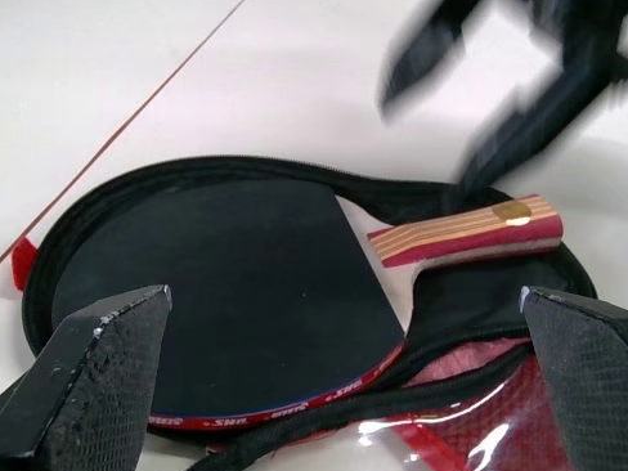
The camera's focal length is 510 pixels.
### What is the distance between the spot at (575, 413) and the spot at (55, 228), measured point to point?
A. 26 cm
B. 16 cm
A.

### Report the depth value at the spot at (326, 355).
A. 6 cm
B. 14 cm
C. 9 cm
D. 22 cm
D.

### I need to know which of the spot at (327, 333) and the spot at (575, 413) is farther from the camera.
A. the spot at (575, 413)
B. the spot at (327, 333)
B.

